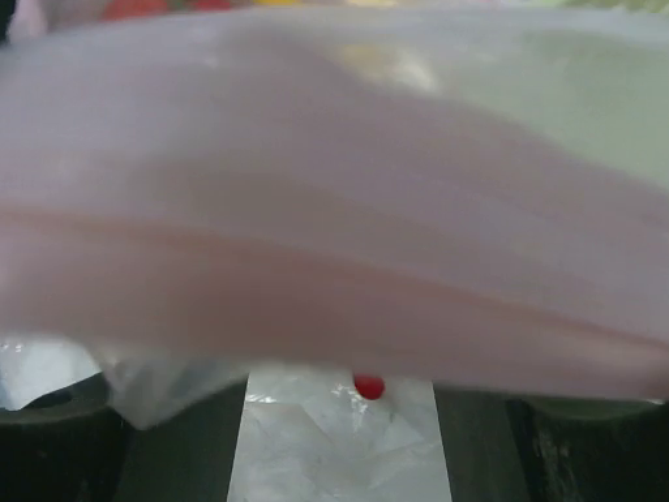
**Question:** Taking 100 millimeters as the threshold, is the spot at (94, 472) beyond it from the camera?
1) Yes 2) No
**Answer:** 2

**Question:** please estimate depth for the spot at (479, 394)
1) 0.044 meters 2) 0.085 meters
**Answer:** 2

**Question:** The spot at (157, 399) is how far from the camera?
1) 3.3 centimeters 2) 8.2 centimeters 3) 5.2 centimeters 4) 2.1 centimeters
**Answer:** 2

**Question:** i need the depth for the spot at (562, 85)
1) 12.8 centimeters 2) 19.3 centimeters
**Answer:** 2

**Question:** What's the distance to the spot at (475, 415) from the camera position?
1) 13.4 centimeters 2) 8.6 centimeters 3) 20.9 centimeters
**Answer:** 2

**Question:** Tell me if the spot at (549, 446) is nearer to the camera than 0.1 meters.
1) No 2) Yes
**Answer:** 2

